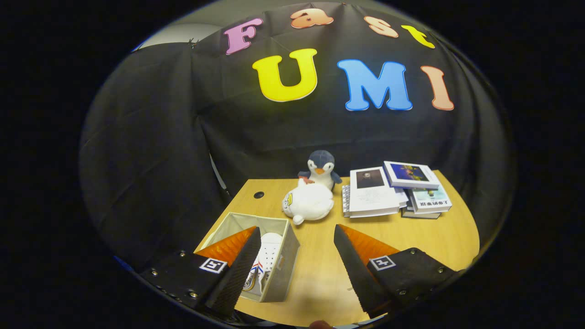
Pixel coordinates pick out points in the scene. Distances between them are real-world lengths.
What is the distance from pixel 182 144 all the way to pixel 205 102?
33.1 centimetres

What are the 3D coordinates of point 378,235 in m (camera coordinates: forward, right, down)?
(0.391, 0.266, 0.243)

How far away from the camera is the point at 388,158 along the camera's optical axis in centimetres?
70.9

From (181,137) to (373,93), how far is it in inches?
41.91

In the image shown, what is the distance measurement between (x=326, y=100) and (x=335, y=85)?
100 mm

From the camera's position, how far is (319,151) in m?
0.56

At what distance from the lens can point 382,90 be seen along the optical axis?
0.52 metres

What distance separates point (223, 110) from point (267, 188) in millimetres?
585

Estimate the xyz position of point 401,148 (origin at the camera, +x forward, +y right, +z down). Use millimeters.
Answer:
(655, 565, -136)

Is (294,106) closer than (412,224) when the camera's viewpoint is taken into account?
No

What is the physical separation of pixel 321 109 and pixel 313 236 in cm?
62.7

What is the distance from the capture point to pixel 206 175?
0.90m

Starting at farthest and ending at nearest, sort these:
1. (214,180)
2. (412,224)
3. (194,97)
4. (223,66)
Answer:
(214,180)
(194,97)
(223,66)
(412,224)

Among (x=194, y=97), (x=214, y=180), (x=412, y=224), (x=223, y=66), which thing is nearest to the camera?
(x=412, y=224)

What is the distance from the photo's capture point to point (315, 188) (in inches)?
20.35

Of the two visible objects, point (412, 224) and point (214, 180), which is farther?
point (214, 180)

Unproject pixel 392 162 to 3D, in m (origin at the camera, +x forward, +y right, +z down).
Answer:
(0.561, 0.418, -0.038)

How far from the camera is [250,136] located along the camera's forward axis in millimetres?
821

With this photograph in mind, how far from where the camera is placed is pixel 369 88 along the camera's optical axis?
53.4 cm

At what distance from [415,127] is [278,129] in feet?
2.42

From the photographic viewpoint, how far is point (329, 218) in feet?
1.70

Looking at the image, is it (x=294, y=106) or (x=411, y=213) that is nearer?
(x=411, y=213)

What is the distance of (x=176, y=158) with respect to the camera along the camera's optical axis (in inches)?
26.11
